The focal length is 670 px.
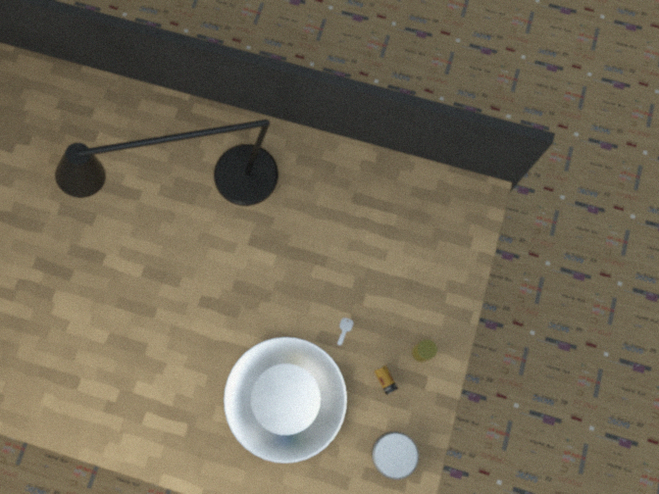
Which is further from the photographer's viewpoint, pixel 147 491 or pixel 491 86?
pixel 491 86

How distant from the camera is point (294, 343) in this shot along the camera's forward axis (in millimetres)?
1297

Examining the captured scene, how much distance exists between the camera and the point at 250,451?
4.083 ft

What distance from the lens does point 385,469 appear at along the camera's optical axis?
1228 mm

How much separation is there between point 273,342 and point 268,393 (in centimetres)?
9.7

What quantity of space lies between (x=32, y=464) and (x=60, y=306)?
78.9cm

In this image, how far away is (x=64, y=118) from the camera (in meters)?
1.42

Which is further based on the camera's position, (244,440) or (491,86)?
(491,86)

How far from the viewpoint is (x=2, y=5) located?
1281 millimetres

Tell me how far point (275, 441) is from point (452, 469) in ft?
2.65

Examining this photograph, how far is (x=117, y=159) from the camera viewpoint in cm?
139.9

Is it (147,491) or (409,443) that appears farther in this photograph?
(147,491)

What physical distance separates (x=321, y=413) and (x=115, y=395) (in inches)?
15.65

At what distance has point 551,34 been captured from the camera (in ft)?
7.27

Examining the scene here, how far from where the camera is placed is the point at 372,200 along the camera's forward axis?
138.8 cm

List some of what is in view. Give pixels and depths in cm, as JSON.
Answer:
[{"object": "cylinder", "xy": [425, 351], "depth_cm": 124.3}, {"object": "can", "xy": [395, 455], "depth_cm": 123.4}, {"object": "plate", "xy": [284, 400], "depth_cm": 128.3}, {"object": "battery", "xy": [385, 379], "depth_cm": 127.5}]

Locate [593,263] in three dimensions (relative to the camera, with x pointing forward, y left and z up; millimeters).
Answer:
(2035, -786, -48)

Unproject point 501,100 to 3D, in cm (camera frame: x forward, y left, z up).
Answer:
(215.7, -54.5, 46.5)
